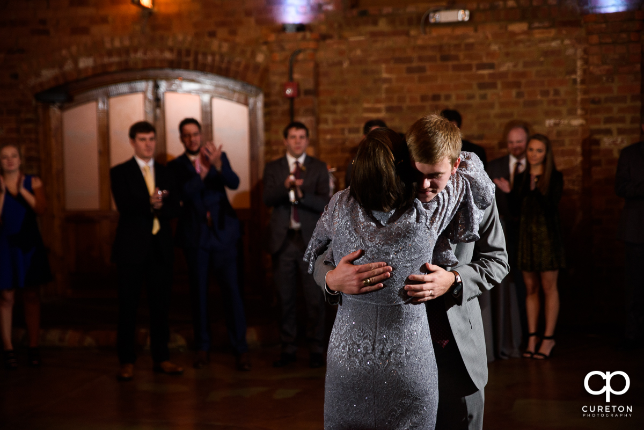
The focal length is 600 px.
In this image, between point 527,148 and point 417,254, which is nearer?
point 417,254

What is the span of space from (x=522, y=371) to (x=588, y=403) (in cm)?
69

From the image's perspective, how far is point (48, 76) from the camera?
6.16 m

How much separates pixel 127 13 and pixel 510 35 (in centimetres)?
376

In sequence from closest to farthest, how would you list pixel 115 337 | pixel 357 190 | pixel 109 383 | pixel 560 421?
pixel 357 190, pixel 560 421, pixel 109 383, pixel 115 337

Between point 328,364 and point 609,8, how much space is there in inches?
190

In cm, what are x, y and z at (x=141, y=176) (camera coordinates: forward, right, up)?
(434, -131, 28)

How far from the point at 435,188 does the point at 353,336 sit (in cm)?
50

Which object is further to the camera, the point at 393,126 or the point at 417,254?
the point at 393,126

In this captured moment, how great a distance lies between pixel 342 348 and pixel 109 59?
5262 mm

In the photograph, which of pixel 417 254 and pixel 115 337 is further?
pixel 115 337

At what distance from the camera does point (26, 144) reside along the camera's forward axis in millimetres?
6215

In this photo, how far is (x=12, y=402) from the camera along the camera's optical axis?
12.4ft

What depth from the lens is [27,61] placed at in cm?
616

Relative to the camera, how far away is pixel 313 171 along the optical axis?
15.3 feet

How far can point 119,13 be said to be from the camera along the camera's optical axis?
605cm

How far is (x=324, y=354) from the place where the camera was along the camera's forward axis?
486cm

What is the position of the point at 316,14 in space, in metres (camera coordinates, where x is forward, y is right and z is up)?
(5.77, -0.05, 1.95)

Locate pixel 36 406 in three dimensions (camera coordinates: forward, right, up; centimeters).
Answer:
(370, -177, -119)

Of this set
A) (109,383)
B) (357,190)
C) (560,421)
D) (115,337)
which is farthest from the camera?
(115,337)

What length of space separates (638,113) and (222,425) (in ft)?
14.4

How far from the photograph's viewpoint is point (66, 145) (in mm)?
6445

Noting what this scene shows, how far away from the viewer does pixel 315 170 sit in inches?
184
